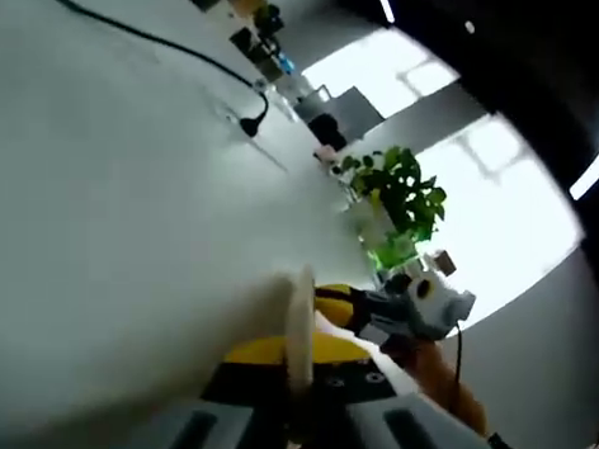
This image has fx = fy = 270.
point (513, 154) range from camera ... 206.1 centimetres
point (348, 207) distance from viewpoint ... 99.1 centimetres
farther from camera (point (240, 230) vs point (447, 346)) ... point (447, 346)
sensor-to-point (329, 143) distance ... 173.9 centimetres
distance from camera to point (111, 310) ... 9.9 centimetres
